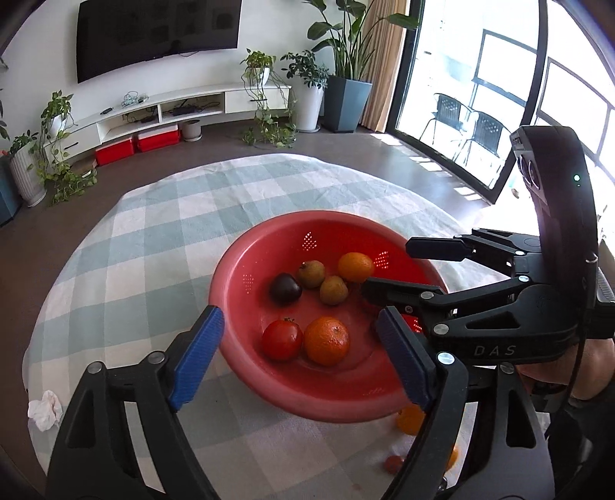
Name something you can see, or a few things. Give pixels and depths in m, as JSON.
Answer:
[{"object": "loose orange", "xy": [409, 419], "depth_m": 0.131}]

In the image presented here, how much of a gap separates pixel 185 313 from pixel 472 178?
7.743 ft

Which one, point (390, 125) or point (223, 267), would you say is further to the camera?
point (390, 125)

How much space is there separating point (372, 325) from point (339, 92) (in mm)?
2140

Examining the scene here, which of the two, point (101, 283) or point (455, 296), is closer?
point (455, 296)

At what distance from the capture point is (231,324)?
5.94 inches

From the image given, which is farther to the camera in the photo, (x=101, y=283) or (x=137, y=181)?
(x=137, y=181)

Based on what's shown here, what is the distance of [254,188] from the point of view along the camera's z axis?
368 millimetres

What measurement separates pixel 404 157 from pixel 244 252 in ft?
6.901

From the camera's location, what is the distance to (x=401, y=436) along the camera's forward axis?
5.47 inches

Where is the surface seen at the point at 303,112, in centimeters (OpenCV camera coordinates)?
(3.1, -114.2, 180.8)

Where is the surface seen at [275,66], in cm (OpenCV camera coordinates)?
(-21.4, -155.0, 162.1)

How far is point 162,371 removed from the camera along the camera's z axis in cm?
6.3

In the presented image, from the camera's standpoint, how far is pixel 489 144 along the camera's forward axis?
1562 mm

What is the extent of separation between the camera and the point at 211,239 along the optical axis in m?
0.280

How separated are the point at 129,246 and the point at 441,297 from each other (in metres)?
0.330

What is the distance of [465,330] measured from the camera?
0.273 feet

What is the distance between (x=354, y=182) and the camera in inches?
16.42
